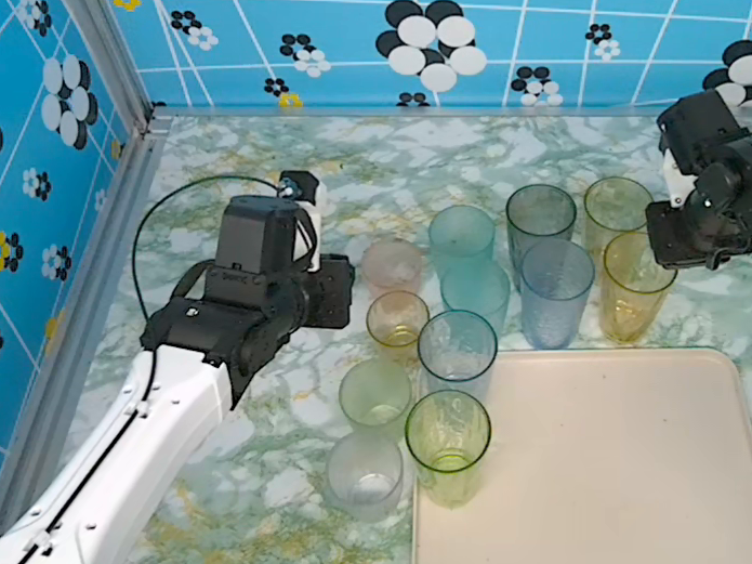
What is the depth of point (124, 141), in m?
1.252
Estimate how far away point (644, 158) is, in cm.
117.0
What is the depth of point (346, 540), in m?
0.839
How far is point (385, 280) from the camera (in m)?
1.011
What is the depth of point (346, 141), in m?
1.197
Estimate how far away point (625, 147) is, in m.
1.186
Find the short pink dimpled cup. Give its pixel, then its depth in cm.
(390, 264), 101.4 cm
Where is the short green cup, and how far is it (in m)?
(374, 391), 0.935 m
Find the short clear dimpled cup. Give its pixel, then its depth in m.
(364, 475), 0.876 m
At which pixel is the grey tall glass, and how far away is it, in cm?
(541, 212), 96.4 cm
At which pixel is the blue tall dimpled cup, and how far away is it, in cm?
(553, 271), 94.5 cm
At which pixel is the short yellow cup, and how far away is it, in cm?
(396, 319), 97.3 cm
